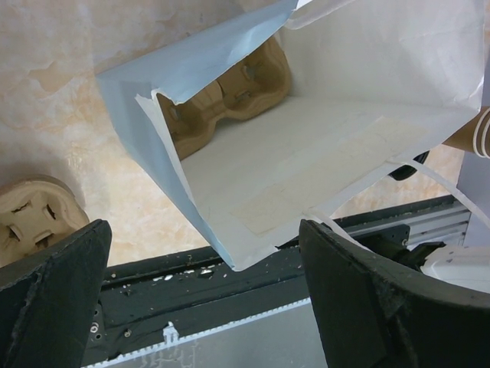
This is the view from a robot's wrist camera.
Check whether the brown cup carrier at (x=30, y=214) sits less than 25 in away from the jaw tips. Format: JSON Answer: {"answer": true}
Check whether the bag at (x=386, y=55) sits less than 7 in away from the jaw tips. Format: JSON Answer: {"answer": false}
